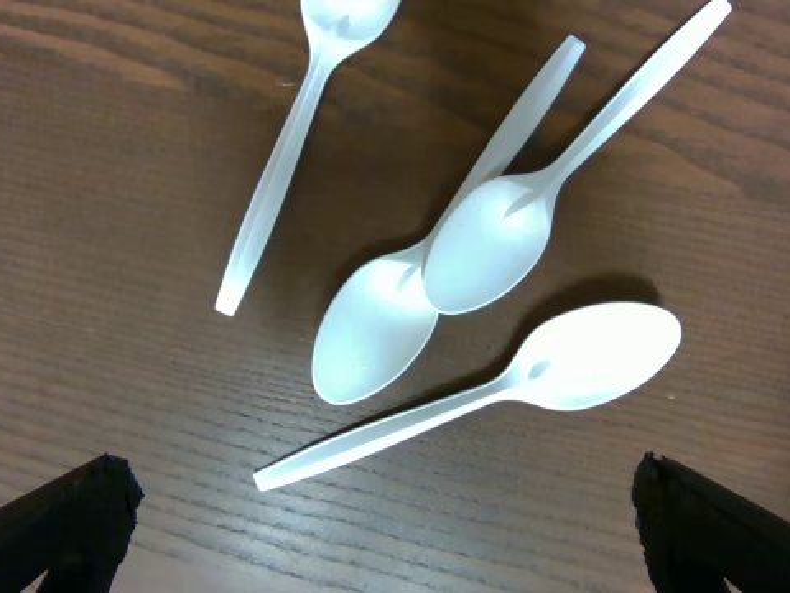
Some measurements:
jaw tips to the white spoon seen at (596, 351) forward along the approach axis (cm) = 9.7
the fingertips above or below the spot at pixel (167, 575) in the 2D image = above
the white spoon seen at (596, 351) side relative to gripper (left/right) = right
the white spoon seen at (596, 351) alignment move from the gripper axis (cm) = right 8.0, down 3.2
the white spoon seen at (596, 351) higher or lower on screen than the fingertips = higher
